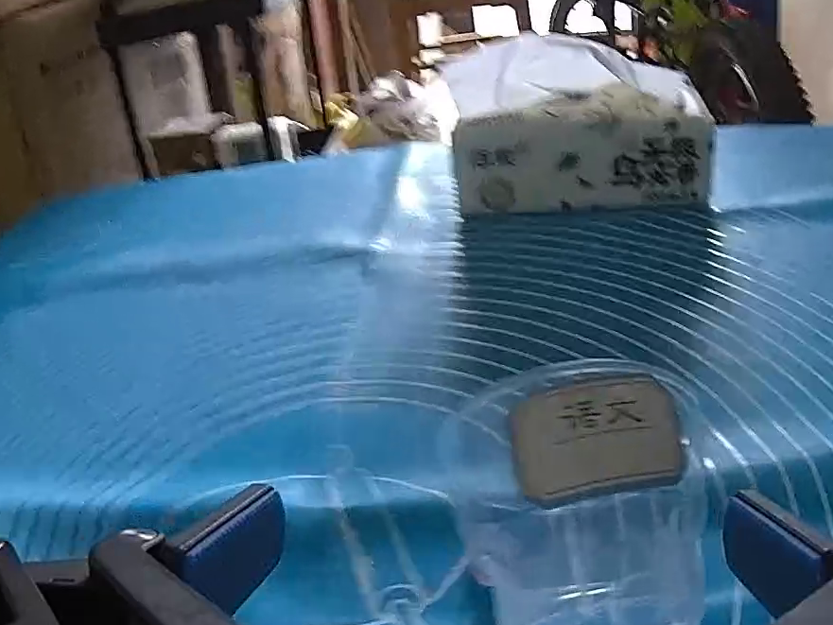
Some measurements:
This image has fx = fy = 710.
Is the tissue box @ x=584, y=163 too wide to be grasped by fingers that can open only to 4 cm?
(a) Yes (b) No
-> a
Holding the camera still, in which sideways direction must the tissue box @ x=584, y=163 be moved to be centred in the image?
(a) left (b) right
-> a
